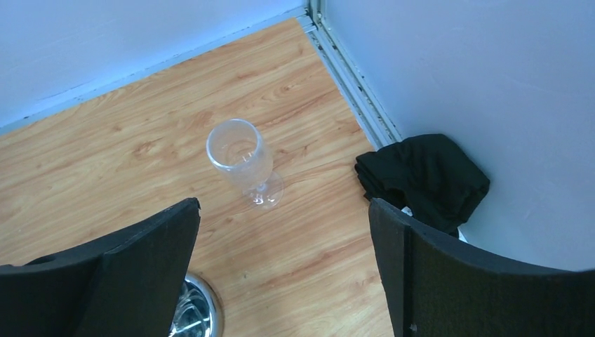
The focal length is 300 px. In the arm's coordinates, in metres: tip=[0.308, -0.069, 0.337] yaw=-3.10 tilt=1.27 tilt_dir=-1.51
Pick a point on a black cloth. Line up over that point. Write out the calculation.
Black cloth: at (420, 173)
Spot straight below the gripper: (308, 265)
Offset right in the picture ≈ 0.156 m
Offset up in the picture ≈ 0.110 m
Picture right, in the arm's axes = (cos(yaw), sin(yaw)) = (cos(-3.10), sin(-3.10)) = (-0.999, -0.042)
Picture up, in the arm's axes = (-sin(yaw), cos(yaw)) = (0.042, -0.999)
Move = offset right * picture right + offset up * picture up = 0.156 * (-0.999, -0.042) + 0.110 * (0.042, -0.999) = (-0.151, -0.116) m
New position = tip + move = (0.308, -0.069) + (-0.151, -0.116) = (0.157, -0.185) m
Length of the move = sqrt((-0.151)^2 + (-0.116)^2) = 0.190 m
Lined up before the move (within 0.02 m)? 0.190 >= 0.02, so no
